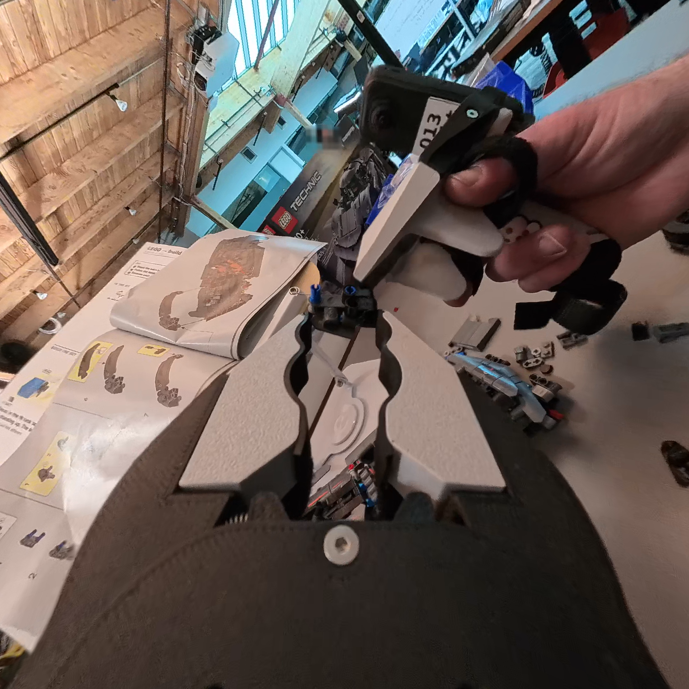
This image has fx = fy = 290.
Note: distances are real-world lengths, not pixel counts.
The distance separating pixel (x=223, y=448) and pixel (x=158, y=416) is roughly 256mm.
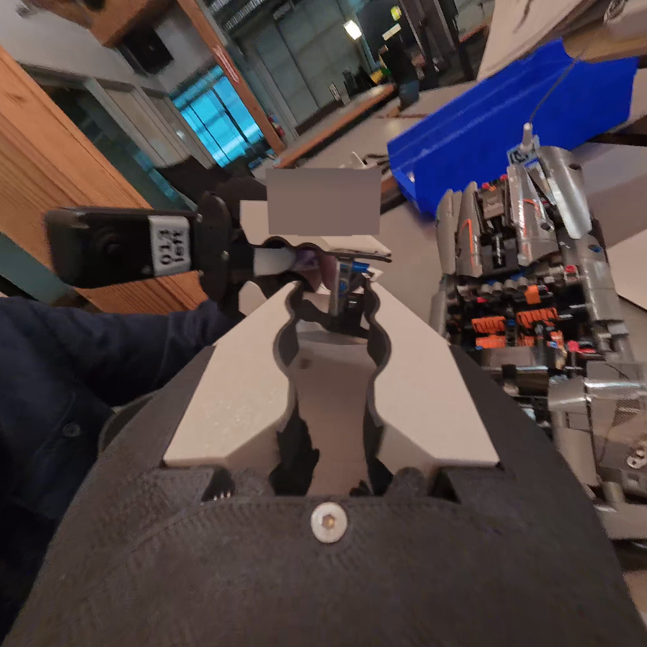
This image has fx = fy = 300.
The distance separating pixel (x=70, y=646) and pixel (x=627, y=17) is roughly 293mm.
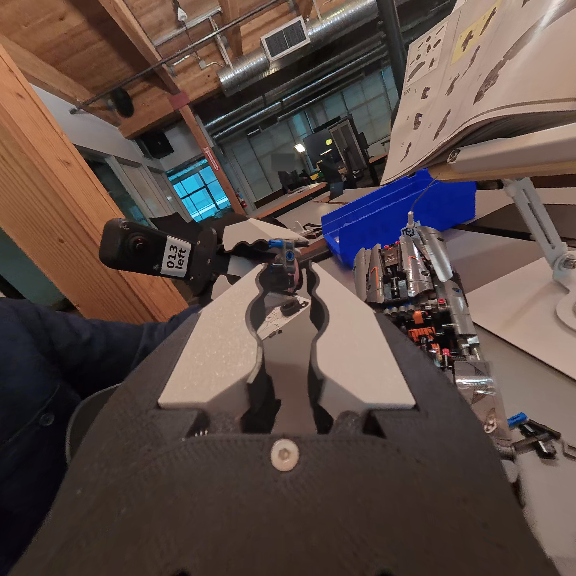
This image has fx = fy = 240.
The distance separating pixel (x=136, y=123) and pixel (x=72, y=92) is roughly 1156mm.
